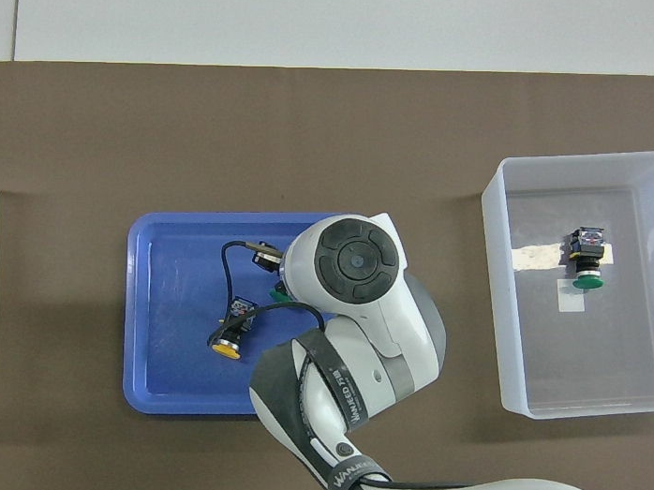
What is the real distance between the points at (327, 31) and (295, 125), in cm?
15.1
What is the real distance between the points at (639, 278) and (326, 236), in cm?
58.6
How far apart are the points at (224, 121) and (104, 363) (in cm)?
38.3
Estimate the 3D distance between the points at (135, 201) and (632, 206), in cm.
69.6
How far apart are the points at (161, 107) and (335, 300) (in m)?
0.54
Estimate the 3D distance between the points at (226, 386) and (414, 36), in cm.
57.8
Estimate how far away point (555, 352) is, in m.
0.88
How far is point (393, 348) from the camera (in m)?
0.55
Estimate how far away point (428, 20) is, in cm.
94.5
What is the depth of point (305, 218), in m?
0.88
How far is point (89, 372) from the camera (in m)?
0.86
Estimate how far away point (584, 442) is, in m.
0.86
